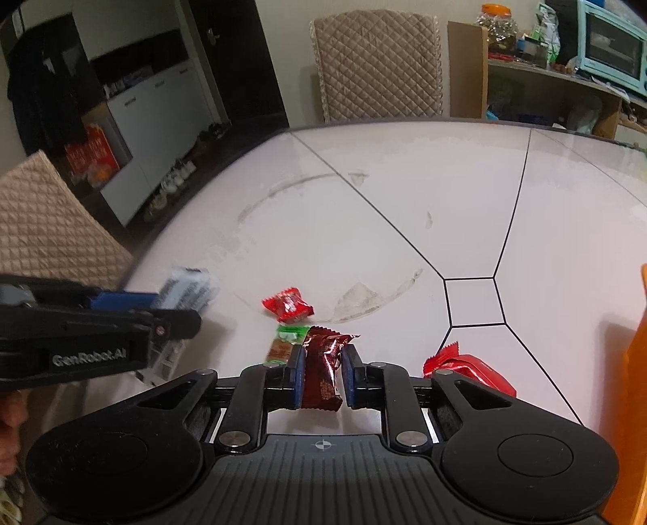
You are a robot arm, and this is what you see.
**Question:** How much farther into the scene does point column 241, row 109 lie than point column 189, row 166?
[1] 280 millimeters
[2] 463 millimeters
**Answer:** 2

